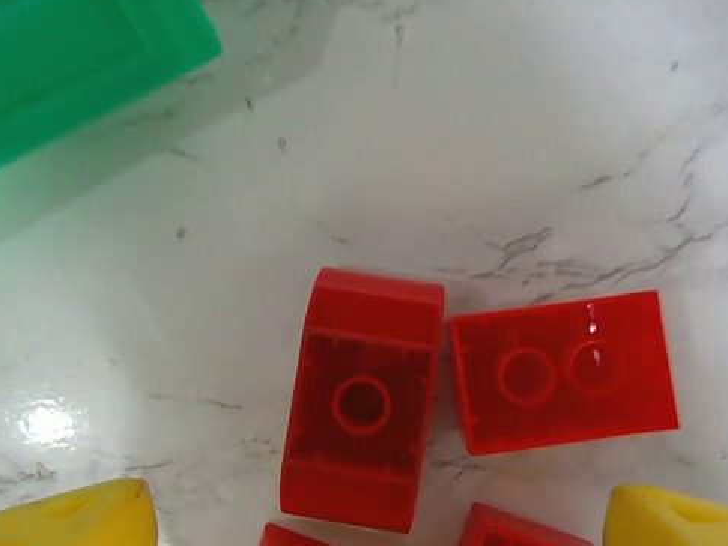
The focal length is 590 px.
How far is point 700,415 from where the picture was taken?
15.1 cm

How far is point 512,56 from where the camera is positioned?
0.16m

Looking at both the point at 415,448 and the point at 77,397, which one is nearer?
the point at 415,448

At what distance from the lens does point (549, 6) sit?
0.16m

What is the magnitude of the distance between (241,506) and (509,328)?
0.09 meters

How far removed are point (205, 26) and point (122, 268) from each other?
69 millimetres

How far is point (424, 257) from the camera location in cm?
15.9

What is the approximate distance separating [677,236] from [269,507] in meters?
0.13

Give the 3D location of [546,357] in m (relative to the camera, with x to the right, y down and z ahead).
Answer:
(0.041, 0.019, 0.133)

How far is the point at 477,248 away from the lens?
0.520ft

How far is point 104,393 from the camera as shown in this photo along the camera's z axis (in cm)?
16.1

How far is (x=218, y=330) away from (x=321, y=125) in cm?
6.2

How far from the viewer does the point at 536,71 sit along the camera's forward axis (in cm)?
16.2

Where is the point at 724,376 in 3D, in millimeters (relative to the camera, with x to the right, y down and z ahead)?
(95, 27, 151)

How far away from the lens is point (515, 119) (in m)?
0.16

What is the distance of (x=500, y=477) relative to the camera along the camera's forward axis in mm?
153

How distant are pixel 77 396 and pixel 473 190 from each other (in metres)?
0.12

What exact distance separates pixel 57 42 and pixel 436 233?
0.324 feet

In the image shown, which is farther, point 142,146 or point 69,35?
point 142,146

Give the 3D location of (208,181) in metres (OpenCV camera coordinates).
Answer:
(-0.043, -0.025, 0.165)

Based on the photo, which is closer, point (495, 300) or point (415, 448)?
point (415, 448)
